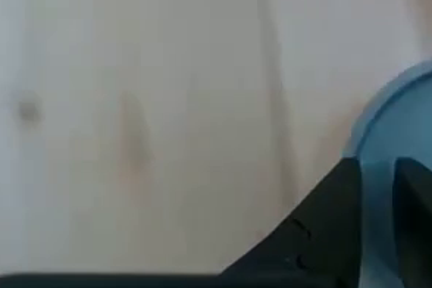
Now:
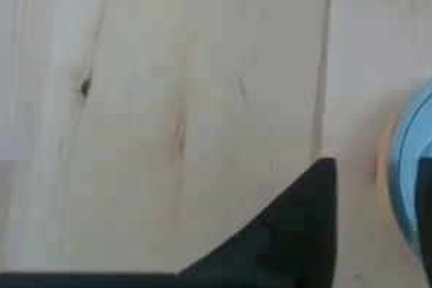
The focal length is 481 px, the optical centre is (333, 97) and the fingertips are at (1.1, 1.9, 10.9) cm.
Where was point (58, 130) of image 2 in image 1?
[11, 162]
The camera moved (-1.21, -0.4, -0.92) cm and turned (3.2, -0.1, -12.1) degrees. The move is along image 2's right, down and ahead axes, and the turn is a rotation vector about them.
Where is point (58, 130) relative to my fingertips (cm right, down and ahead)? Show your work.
Same point in image 1: (11, 162)
Lens distortion: small
With the camera's turn undone = (11, 162) rotated by (-3.2, 0.1, 12.1) degrees = (1, 120)
Parallax in x = 1 − 58 = -57 px
Pixels from centre = 1 − 333 = -332 px
Depth = (focal length × move right − pixels from centre × move ahead) ÷ parallax = (481 × (-1.21) − (-332) × (-0.92)) ÷ (-57) = (-582.01 − 305.44) ÷ (-57) = -887.45 ÷ (-57) = 15.6 cm
Right of the camera = (x − centre x) × depth ÷ focal length = (58 − 333) × 15.6 ÷ 481 = -8.9 cm
Down from the camera = (y − centre y) × depth ÷ focal length = (130 − 97) × 15.6 ÷ 481 = 1.1 cm
From the fingertips = (right, down, depth) − fingertips = (-8.9, 1.1, 15.6) − (1.1, 1.9, 10.9) = (-10.0, -0.8, 4.7) cm
Between the fingers? no
